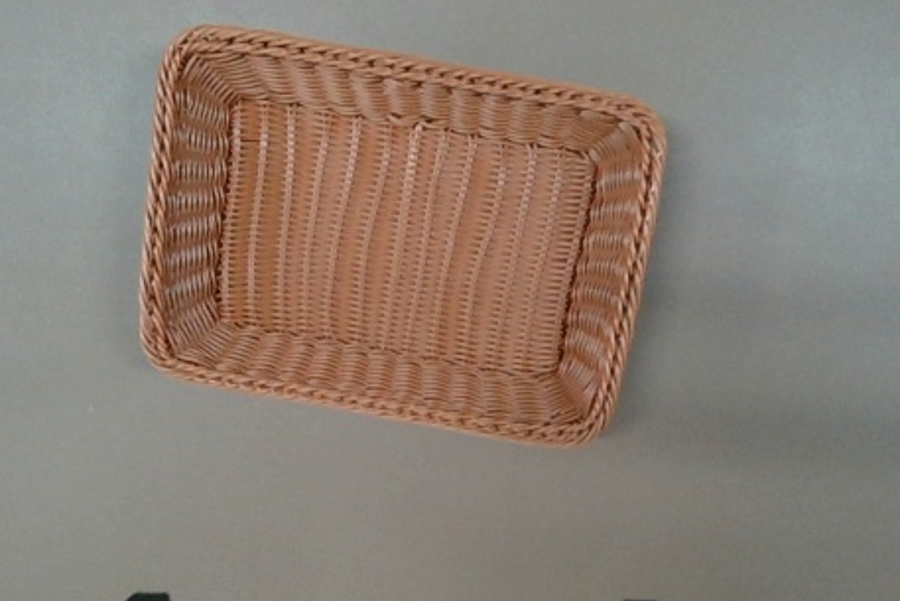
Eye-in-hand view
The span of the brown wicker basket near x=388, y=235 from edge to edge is 24.1 centimeters.
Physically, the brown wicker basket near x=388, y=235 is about 34.1 centimeters in length.
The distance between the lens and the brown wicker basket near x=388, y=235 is 57.9 centimeters.
